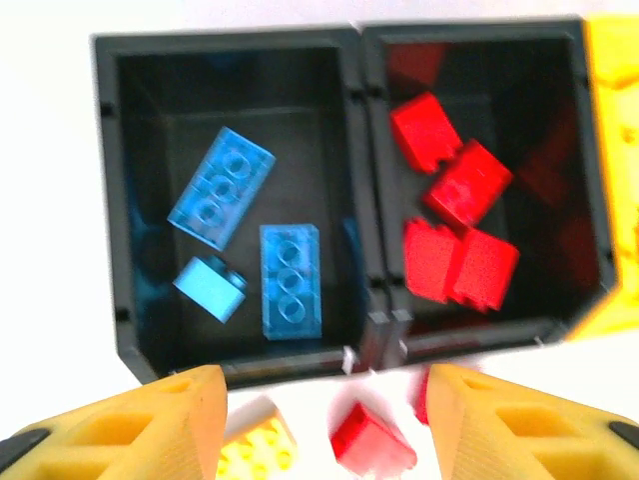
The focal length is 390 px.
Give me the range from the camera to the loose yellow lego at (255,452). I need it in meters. About 0.23 m from the camera.
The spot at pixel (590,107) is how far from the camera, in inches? Roughly 8 in.
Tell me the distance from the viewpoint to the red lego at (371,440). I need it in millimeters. It's 225 mm away.
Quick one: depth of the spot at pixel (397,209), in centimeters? I'd say 18 cm.
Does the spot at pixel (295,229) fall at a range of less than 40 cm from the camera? yep
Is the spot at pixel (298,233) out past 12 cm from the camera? yep
